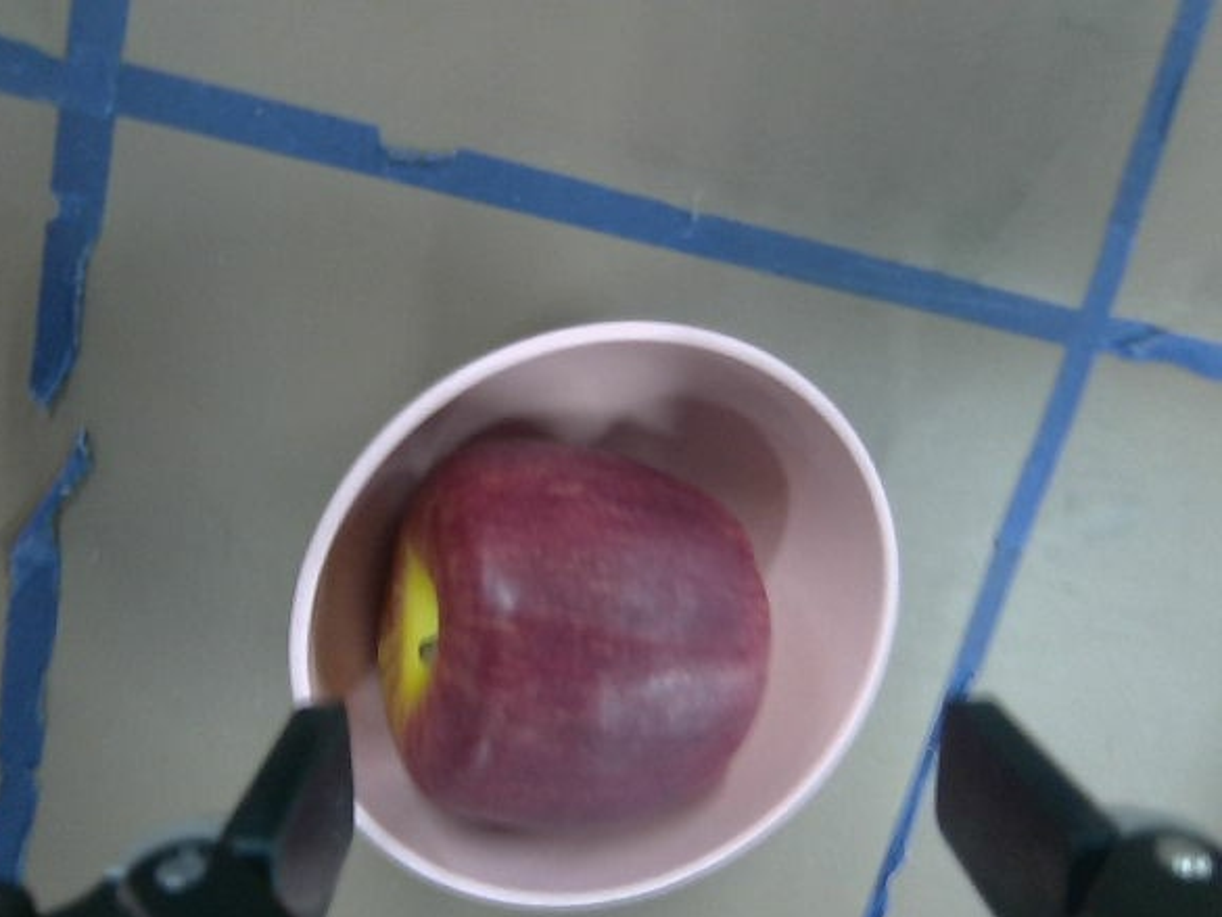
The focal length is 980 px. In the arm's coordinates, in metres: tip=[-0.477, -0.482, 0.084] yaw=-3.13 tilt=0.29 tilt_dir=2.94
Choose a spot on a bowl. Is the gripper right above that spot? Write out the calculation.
Bowl: at (824, 565)
Going straight down, the gripper lands at: (601, 677)
Error right in the picture ≈ 0.061 m
Error up in the picture ≈ 0.005 m
Picture right, in the arm's axes = (cos(yaw), sin(yaw)) = (cos(-3.13), sin(-3.13)) = (-1.000, -0.012)
Picture up, in the arm's axes = (-sin(yaw), cos(yaw)) = (0.012, -1.000)
Move = error right · picture right + error up · picture up = 0.061 · (-1.000, -0.012) + 0.005 · (0.012, -1.000) = (-0.061, -0.006) m
Goal = tip + move = (-0.477, -0.482) + (-0.061, -0.006) = (-0.538, -0.488) m
Distance to move = √((-0.061)² + (-0.006)²) = 0.061 m
Lined up (within 0.02 m)? 0.061 ≥ 0.02, so no
